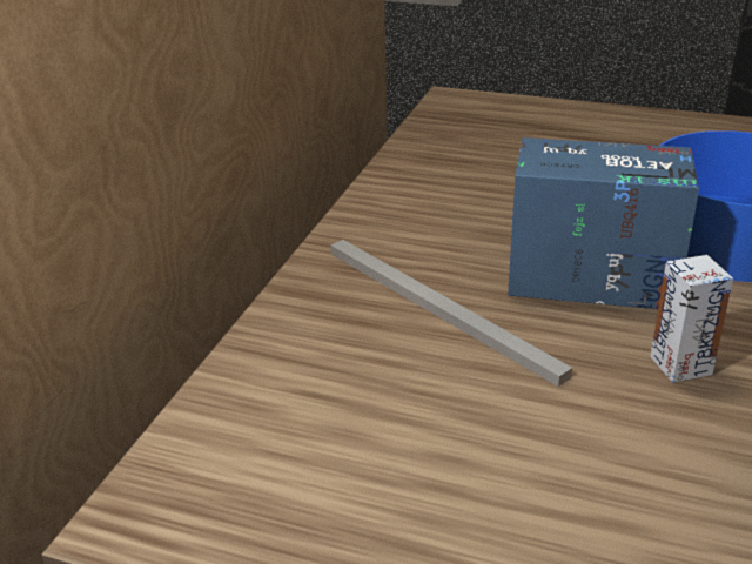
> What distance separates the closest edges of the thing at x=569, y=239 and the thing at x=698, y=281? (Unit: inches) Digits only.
1.7
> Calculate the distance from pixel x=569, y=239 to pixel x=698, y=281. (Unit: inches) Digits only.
4.2
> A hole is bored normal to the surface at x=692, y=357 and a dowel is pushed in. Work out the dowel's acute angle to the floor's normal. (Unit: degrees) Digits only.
90
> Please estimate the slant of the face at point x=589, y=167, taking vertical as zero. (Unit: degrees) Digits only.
90
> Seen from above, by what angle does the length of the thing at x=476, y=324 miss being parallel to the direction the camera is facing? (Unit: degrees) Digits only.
40
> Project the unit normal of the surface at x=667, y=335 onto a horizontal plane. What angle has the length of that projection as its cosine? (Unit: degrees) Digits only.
0
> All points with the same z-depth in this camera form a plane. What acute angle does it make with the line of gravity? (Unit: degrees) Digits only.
32
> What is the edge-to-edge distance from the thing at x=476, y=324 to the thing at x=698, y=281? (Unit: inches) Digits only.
2.2
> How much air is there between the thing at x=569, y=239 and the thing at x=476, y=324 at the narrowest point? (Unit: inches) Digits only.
1.6
